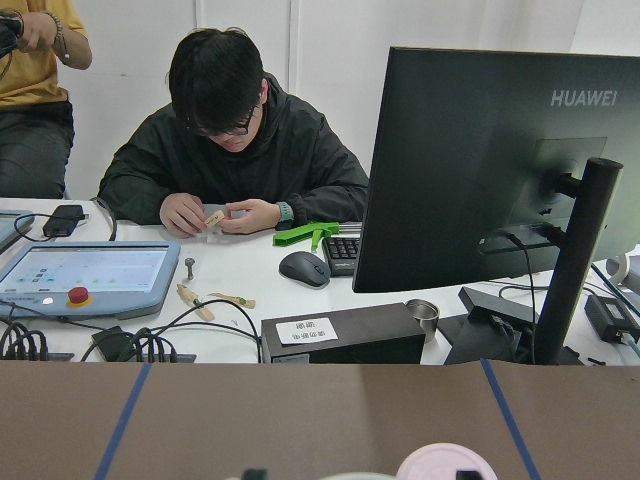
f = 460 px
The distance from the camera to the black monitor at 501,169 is 57.7 cm.
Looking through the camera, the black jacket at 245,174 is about 116.3 cm away.
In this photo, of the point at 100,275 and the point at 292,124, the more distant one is the point at 292,124.
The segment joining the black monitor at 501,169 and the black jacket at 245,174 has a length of 72.2 cm.
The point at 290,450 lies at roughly 44.2 cm from the camera.
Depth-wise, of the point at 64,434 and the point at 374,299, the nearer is the point at 64,434.
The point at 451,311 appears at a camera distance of 82.3 cm.
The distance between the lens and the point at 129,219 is 107.1 cm.
